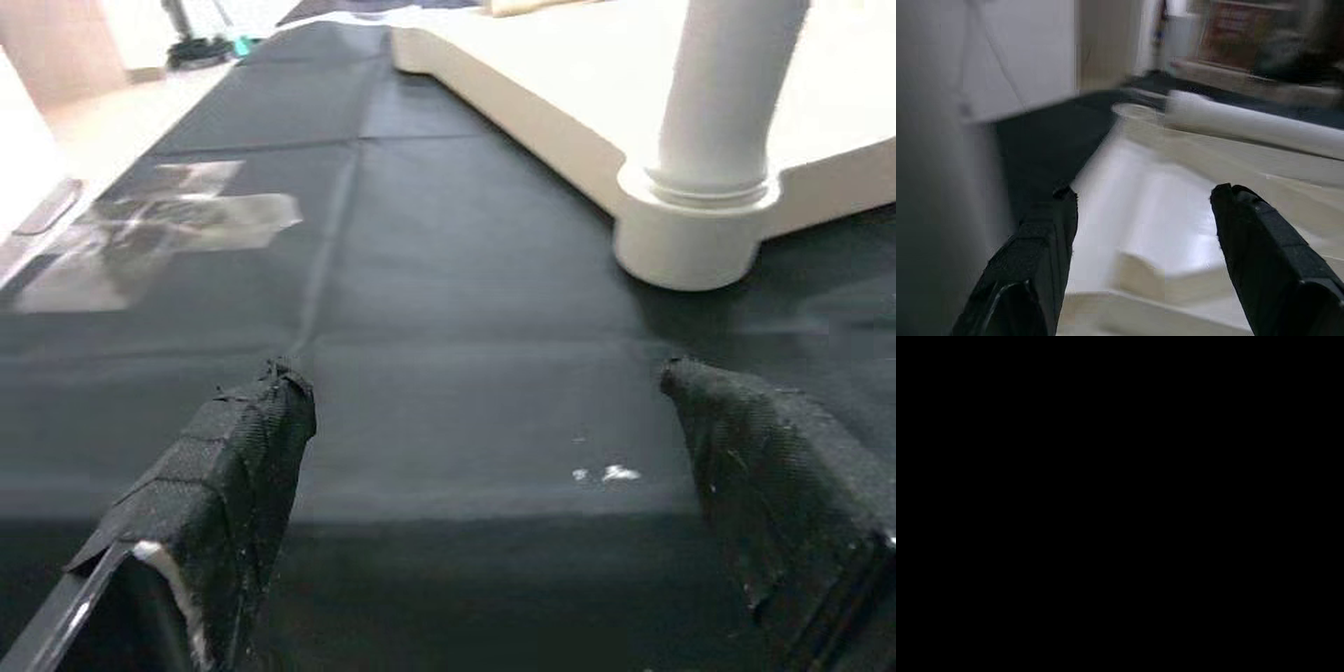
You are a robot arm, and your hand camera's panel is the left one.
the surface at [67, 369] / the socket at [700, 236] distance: 24.2 centimeters
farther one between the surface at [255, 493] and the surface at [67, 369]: the surface at [67, 369]
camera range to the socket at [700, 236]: 20.7 centimeters
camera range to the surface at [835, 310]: 20.5 centimeters
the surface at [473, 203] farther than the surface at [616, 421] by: 11.7 centimeters
